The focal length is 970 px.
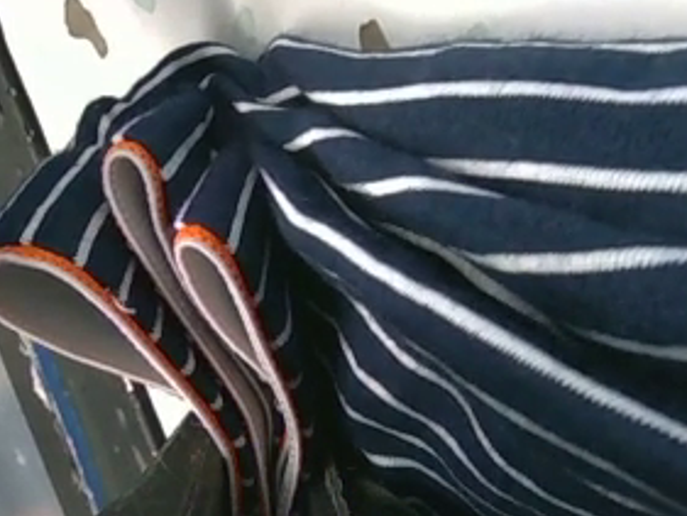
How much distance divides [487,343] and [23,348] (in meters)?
0.232

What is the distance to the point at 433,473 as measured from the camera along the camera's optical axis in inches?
4.19

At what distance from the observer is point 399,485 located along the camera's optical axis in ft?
0.364

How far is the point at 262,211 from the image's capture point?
0.116 meters

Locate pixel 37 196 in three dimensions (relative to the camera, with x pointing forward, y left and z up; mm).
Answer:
(118, 38, 8)

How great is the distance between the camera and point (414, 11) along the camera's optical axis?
10.8cm

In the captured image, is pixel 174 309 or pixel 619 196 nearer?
pixel 619 196

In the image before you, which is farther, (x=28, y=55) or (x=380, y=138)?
(x=28, y=55)

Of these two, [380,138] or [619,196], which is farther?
[380,138]

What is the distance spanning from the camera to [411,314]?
0.098 meters

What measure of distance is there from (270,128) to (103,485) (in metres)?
0.187

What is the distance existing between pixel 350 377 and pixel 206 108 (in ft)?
0.134

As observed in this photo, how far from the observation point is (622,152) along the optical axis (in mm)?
82

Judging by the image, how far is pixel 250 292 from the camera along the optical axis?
0.352 ft

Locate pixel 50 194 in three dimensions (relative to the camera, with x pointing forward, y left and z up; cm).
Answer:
(11.8, 3.6, 0.8)

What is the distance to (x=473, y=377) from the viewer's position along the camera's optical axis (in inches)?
3.69

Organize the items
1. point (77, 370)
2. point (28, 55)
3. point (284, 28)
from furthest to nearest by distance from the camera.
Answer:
point (77, 370)
point (28, 55)
point (284, 28)

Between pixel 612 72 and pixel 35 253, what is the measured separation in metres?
0.065

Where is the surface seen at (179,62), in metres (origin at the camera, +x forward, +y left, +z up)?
(0.133, 0.023, 0.027)

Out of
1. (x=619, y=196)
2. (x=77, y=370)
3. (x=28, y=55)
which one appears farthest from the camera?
(x=77, y=370)

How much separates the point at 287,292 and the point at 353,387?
1.4cm

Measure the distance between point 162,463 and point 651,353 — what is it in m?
0.059

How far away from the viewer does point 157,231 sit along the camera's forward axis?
0.111 metres
